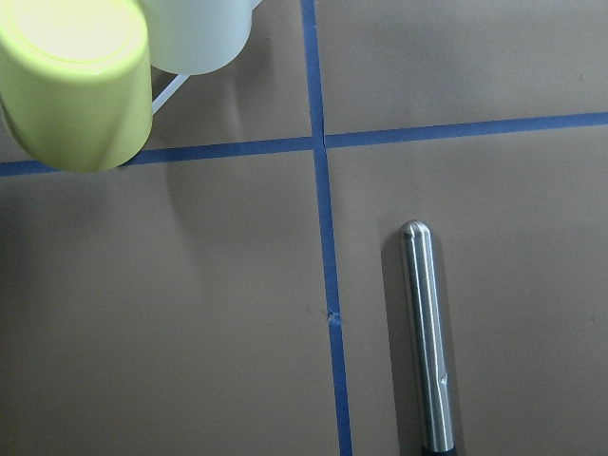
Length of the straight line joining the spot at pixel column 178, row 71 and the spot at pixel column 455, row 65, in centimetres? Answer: I get 20.6cm.
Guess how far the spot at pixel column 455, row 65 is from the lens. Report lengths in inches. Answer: I'd estimate 13.0in.
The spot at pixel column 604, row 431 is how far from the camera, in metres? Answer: That's 0.356m.
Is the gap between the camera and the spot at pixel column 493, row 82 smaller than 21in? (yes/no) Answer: yes
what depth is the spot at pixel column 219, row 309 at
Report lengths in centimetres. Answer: It's roughly 33.3cm from the lens.
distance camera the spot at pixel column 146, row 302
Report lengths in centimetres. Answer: Its depth is about 33.0cm.
